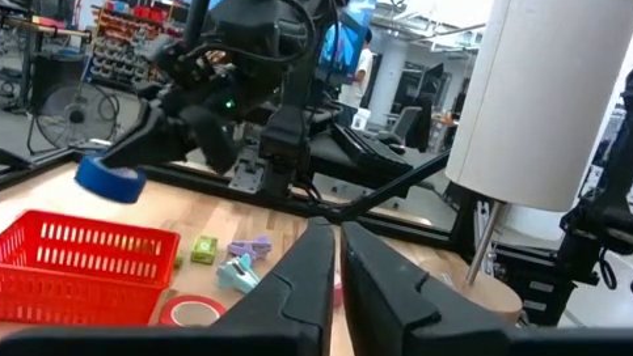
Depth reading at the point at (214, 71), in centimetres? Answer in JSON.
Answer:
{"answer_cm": 39}
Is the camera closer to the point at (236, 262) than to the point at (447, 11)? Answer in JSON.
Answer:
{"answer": true}
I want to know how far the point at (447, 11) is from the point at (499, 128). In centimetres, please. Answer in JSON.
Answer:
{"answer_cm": 405}
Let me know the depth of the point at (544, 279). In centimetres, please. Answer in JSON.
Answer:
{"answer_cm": 79}
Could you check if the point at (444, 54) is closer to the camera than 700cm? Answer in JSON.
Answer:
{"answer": true}
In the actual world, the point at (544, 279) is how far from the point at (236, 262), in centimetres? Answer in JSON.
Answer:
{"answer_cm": 60}
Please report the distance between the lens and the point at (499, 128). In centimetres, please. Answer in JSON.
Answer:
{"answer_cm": 49}
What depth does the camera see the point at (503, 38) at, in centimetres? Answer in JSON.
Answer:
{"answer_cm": 48}
